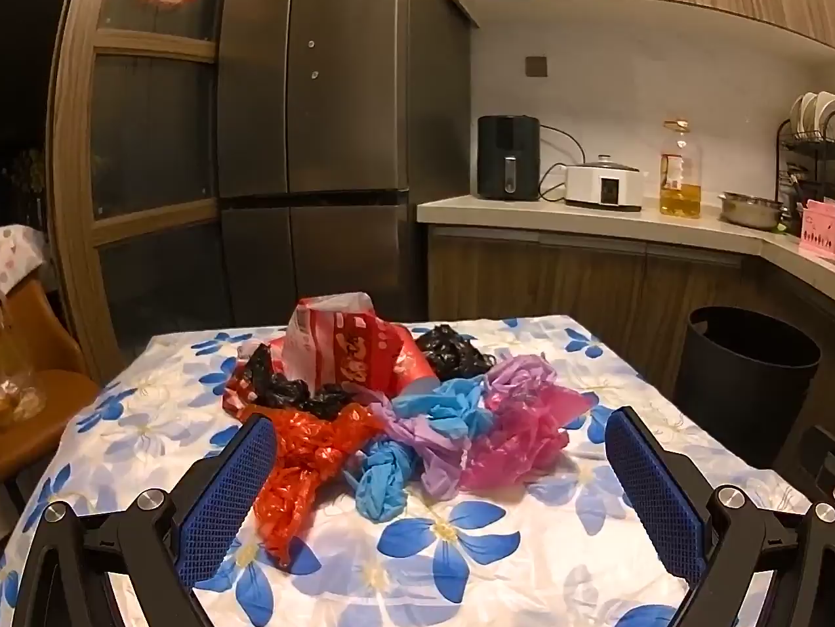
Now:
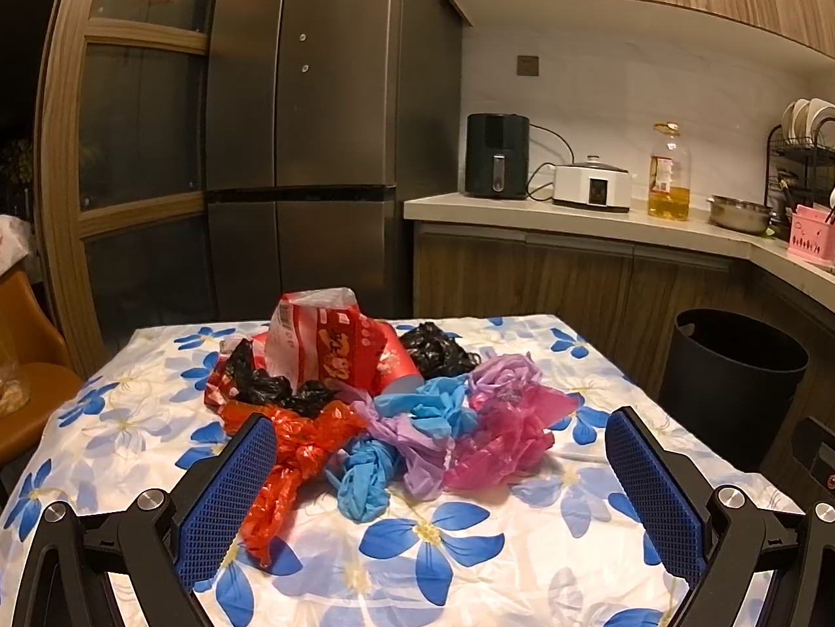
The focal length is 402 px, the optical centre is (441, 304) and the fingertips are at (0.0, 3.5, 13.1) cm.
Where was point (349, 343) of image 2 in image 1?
[365, 347]
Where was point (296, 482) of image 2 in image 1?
[315, 483]
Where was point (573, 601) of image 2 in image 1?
[588, 598]
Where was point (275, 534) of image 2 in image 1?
[294, 534]
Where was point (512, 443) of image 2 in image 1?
[528, 442]
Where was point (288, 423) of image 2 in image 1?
[307, 425]
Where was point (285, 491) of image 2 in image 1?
[304, 492]
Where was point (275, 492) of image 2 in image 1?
[294, 493]
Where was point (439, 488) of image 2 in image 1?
[456, 488]
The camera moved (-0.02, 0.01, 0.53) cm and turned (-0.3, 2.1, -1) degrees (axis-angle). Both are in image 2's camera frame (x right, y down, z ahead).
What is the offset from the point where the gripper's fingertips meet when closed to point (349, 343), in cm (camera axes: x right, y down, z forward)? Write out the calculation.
In image 1: (365, 347)
Lens distortion: small
Without the rotation = (365, 347) rotated by (0.3, -2.1, 1) degrees = (349, 344)
Disparity in y = 344 - 343 = 1 px, too small to triangulate
Depth by eye ≈ 36.6 cm
Right of the camera ≈ -8.6 cm
Down from the camera ≈ 3.6 cm
From the fingertips = (right, down, depth) - fingertips = (-8.6, 3.6, 36.6) - (0.0, 3.5, 13.1) = (-8.6, 0.1, 23.5) cm
Is that point where the fingertips would close? no
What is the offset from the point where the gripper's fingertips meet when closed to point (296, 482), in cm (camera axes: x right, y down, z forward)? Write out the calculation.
In image 1: (315, 483)
Lens distortion: too large to triangulate
Depth by eye ≈ 26.0 cm
Right of the camera ≈ -10.7 cm
Down from the camera ≈ 13.0 cm
From the fingertips = (right, down, depth) - fingertips = (-10.7, 13.0, 26.0) - (0.0, 3.5, 13.1) = (-10.7, 9.5, 12.9) cm
Is that point where the fingertips would close? no
